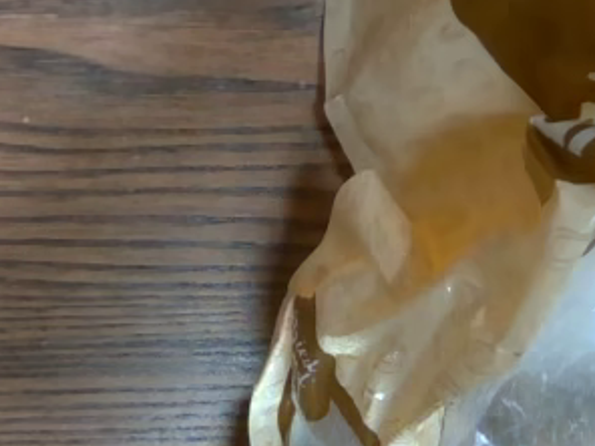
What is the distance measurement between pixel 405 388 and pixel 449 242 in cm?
2.6

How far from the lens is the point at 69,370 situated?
15.8 centimetres

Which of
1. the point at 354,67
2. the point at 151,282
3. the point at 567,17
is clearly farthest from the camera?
the point at 151,282

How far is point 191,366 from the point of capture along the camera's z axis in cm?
15.9

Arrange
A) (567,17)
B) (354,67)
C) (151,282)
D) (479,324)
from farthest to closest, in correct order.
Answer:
(151,282)
(354,67)
(479,324)
(567,17)

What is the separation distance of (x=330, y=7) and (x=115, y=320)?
0.085m

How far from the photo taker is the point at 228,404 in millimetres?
163

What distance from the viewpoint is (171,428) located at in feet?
0.539

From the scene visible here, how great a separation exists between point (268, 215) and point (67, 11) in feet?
0.191

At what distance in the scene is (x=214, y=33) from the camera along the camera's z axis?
0.446 feet

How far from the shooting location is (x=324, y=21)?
136 mm

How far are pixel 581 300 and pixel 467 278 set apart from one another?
21 mm

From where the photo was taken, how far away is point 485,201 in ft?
0.337

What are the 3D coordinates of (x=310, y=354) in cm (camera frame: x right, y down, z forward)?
(0.3, 2.5, 12.0)

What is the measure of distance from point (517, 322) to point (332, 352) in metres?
0.033

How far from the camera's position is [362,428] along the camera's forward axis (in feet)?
0.374

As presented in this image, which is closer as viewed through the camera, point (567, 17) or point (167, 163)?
point (567, 17)

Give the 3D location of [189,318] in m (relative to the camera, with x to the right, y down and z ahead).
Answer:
(-0.025, 0.023, 0.155)

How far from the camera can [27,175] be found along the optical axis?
14.4 cm

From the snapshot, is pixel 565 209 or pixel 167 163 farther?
pixel 167 163

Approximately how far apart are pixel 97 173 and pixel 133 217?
1.2cm

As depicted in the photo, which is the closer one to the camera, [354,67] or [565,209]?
[565,209]

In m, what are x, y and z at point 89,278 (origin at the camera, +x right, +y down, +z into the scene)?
(-0.048, 0.013, 0.151)
